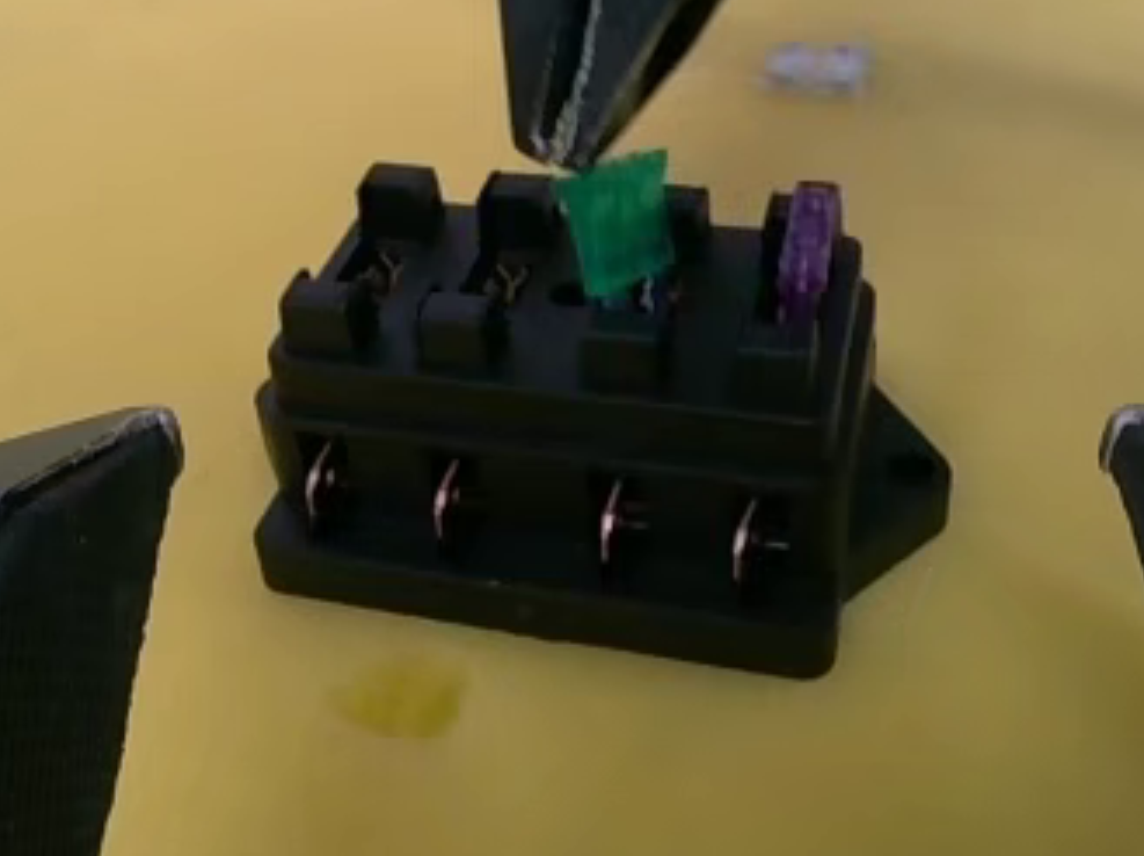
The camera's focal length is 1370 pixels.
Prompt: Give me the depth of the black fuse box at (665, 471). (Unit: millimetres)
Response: around 138 millimetres

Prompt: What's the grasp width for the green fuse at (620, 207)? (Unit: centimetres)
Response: around 1.0 centimetres

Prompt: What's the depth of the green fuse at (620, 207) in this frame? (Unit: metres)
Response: around 0.141 metres

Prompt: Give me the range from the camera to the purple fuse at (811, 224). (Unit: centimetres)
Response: around 13.5 centimetres

